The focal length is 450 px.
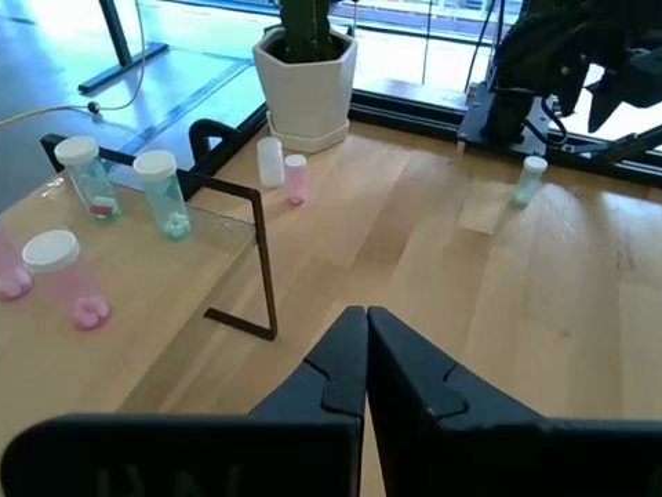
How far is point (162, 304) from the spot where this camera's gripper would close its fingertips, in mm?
216

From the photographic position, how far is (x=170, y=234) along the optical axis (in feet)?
1.073

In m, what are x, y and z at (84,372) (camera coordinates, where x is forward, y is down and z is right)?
(0.253, 0.071, -0.142)

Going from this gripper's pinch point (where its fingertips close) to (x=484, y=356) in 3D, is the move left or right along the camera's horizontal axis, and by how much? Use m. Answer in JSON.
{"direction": "right", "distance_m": 0.140}

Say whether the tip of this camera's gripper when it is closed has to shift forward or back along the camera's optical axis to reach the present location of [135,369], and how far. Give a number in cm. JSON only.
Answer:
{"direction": "forward", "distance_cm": 14.5}

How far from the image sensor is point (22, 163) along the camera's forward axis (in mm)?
2120

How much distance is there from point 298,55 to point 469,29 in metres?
2.979

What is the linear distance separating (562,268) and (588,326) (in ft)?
0.269

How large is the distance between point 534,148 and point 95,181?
1.903 ft

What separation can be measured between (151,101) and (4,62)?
3.955 feet

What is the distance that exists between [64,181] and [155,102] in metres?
2.481

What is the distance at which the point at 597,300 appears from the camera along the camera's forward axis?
0.484 m

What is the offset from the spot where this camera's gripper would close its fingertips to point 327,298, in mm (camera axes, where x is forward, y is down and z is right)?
(371, 34, -13)

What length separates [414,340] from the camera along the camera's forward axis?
85mm

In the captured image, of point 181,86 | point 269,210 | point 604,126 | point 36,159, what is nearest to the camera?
point 269,210

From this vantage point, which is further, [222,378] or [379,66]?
[379,66]

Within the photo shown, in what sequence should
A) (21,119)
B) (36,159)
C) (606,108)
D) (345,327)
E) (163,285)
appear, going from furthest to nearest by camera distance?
(21,119) > (36,159) > (606,108) > (163,285) > (345,327)

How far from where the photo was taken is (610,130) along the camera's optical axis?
0.705 m

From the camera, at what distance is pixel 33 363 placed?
0.839 feet

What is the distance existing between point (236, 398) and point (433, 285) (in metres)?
0.241

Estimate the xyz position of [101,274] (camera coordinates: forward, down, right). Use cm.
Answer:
(30.5, 1.8, -15.9)

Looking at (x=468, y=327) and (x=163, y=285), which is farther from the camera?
(x=468, y=327)

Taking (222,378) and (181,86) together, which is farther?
(181,86)

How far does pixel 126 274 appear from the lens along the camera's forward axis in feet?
1.004

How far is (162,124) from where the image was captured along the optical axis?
7.945 ft

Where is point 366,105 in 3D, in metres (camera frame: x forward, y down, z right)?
(0.781, -0.248, 0.061)

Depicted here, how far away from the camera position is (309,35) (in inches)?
23.49
